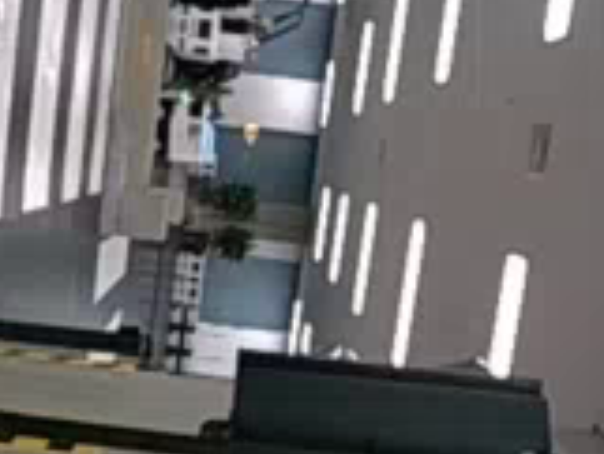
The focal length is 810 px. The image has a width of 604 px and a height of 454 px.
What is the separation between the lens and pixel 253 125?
41.585 feet

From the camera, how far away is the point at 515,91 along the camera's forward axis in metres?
5.098

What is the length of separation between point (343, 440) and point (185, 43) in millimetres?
8228

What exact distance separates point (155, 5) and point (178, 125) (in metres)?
2.366

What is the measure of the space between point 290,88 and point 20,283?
879.4 cm

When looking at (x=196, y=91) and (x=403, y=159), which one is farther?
(x=196, y=91)

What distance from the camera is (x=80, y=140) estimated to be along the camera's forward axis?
5494 millimetres

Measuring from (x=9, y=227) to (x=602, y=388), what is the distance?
2820 millimetres

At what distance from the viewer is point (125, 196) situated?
7126 mm

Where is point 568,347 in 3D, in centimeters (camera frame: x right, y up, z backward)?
(119.6, -55.1, -382.4)

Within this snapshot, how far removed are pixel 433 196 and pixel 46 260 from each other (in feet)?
10.564

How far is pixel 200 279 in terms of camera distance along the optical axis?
12678mm

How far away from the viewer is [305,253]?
12737mm

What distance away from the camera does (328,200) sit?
1158.1 cm

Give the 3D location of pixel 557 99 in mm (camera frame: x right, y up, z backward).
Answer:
(1306, 660, -4409)

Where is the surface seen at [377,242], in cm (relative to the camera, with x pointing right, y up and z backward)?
(72.8, -15.9, -837.1)

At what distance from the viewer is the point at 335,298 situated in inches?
401.73

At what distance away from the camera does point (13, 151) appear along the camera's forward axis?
3843 mm

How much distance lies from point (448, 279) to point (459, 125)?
120.1 centimetres
